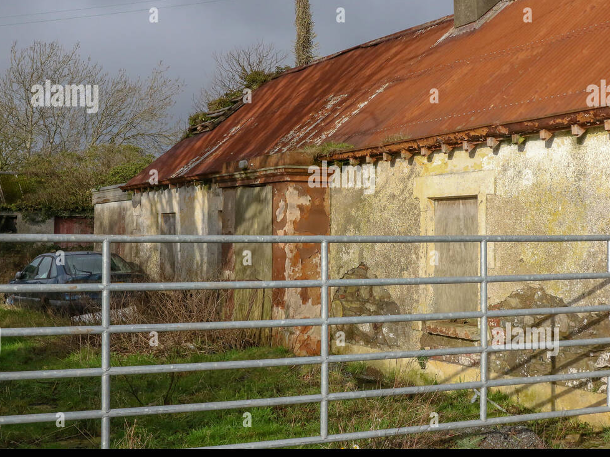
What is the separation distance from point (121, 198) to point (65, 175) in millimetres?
7983

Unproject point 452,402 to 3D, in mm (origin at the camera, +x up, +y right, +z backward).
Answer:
(-1666, 1414, -7042)

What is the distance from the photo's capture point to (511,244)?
296 inches

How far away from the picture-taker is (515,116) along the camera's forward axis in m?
7.20

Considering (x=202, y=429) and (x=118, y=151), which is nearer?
(x=202, y=429)

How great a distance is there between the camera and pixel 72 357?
9634mm

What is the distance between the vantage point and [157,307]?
9.82 m

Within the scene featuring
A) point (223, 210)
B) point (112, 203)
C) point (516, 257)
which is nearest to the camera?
point (516, 257)

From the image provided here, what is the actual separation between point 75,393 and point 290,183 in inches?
152

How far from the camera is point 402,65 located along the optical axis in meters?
11.7

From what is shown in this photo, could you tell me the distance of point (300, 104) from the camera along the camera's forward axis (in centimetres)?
1346

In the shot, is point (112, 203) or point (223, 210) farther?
point (112, 203)

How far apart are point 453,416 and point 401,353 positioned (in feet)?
6.00

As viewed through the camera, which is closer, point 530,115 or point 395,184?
point 530,115

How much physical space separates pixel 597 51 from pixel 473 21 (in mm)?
3957

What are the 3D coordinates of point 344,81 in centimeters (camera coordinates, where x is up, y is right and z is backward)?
(266, 71, -1320)

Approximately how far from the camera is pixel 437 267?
8.62m

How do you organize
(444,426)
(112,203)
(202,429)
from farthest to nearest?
1. (112,203)
2. (202,429)
3. (444,426)

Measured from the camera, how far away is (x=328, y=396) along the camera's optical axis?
470 cm

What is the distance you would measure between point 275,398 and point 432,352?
3.79 feet

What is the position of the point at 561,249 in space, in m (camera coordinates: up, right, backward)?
(-0.21, 2.44, -6.92)

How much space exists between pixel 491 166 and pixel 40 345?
6881 mm

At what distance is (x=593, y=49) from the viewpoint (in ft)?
25.1
